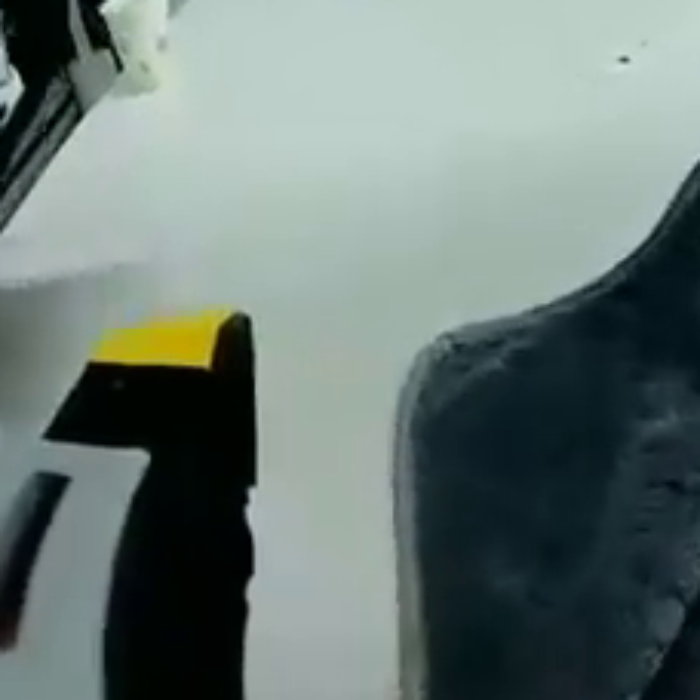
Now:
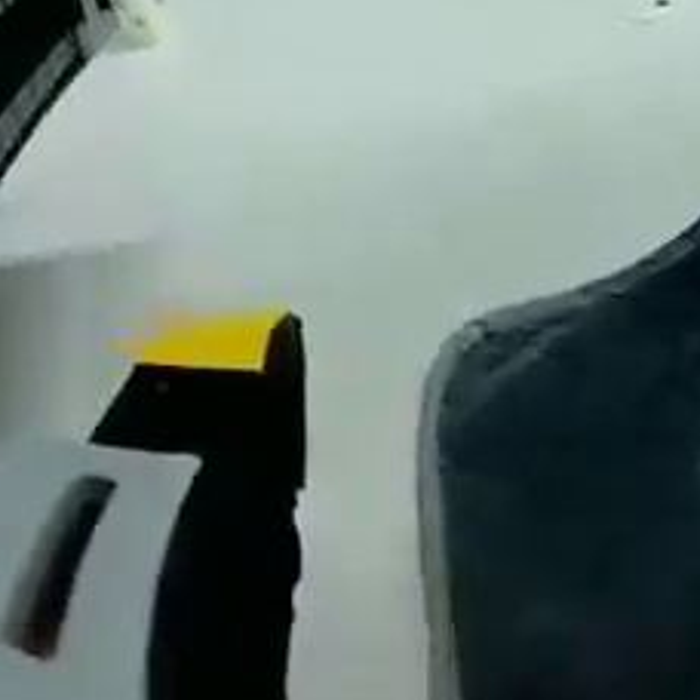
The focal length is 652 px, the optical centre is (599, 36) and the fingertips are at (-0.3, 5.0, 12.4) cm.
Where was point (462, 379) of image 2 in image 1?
[434, 384]
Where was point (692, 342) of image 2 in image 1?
[624, 351]
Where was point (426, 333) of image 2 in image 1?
[403, 346]
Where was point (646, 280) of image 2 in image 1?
[589, 302]
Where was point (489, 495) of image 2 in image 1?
[454, 481]
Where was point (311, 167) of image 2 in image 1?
[303, 204]
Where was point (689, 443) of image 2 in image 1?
[620, 433]
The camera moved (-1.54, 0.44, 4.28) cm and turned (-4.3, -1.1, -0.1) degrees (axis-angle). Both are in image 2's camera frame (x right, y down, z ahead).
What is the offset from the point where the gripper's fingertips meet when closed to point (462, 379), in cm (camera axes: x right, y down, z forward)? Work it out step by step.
Match in image 1: (434, 384)
Lens distortion: too large to triangulate
Depth by eye ~ 19.2 cm
Right of the camera ~ -4.6 cm
Down from the camera ~ 11.4 cm
Offset = (right, down, depth) - fingertips = (-4.6, 11.4, 19.2) - (-0.3, 5.0, 12.4) = (-4.3, 6.4, 6.8) cm
If I closed now, would that point be between the fingertips? no
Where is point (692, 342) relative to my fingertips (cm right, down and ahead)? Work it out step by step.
Match in image 1: (624, 351)
Lens distortion: too large to triangulate
Depth by eye ~ 19.5 cm
Right of the camera ~ 3.0 cm
Down from the camera ~ 10.0 cm
Offset = (right, down, depth) - fingertips = (3.0, 10.0, 19.5) - (-0.3, 5.0, 12.4) = (3.3, 5.0, 7.1) cm
If I closed now, would that point be between the fingertips? no
